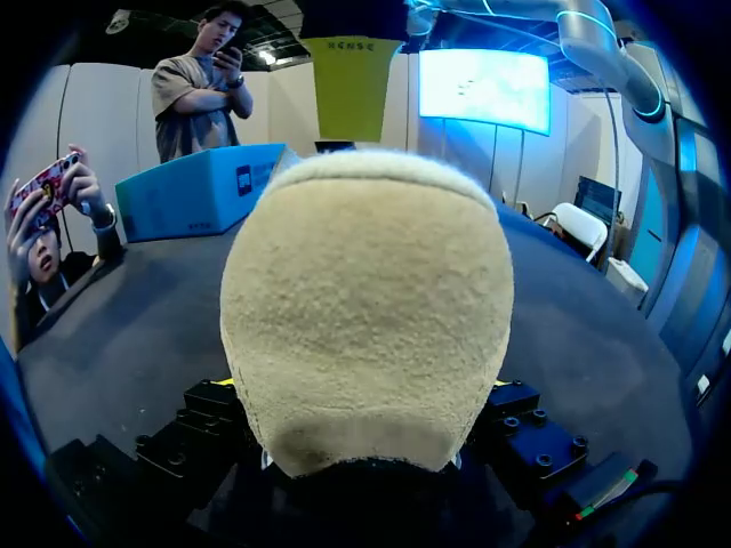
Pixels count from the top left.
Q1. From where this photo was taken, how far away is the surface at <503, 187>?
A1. 182.9 centimetres

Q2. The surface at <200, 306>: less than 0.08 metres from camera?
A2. nope

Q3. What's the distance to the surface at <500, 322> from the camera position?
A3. 4.7 centimetres

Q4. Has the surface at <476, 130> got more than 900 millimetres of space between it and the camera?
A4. yep

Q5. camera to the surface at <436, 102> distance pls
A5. 147.6 centimetres

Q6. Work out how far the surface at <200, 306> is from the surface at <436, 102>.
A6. 206.5 centimetres

